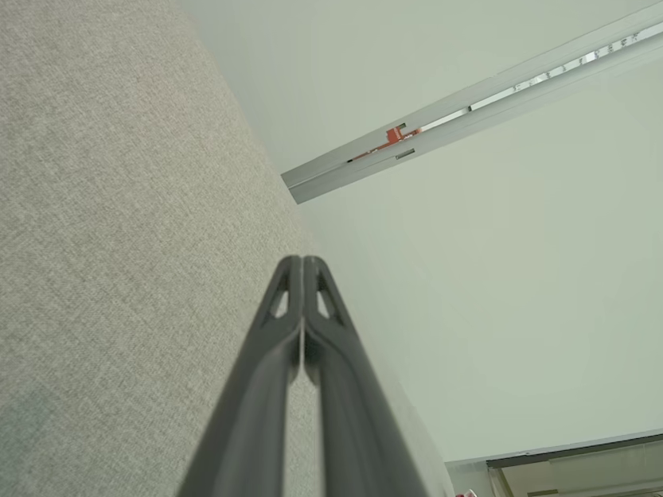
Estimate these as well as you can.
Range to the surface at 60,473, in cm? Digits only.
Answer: 12.7
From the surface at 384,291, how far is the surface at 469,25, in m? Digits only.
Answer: 0.522
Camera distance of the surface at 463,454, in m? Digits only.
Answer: 1.151
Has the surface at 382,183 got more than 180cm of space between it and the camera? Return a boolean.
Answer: False
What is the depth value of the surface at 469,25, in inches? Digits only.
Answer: 23.8
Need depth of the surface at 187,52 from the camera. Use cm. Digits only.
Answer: 30.3
